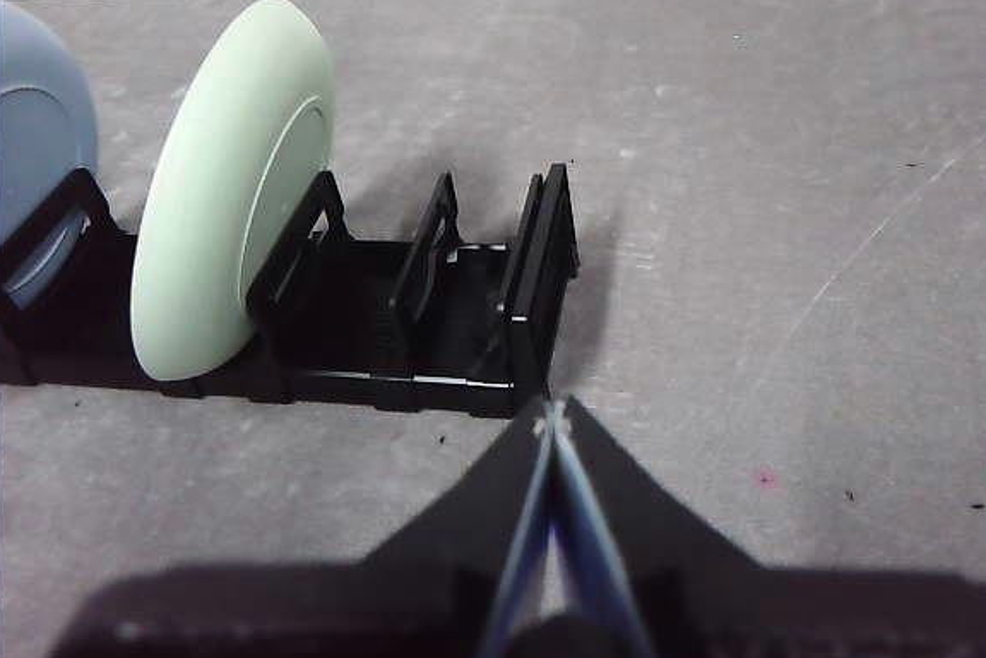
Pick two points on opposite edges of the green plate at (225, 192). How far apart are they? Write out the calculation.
Real size ≈ 18.1 cm
Edge pixels: (147, 374), (307, 17)
Size in the image = √((307 - 147)² + (374 - 17)²) = 391 px
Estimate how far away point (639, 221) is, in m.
0.497
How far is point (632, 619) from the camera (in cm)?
7.3
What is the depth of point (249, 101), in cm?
31.7
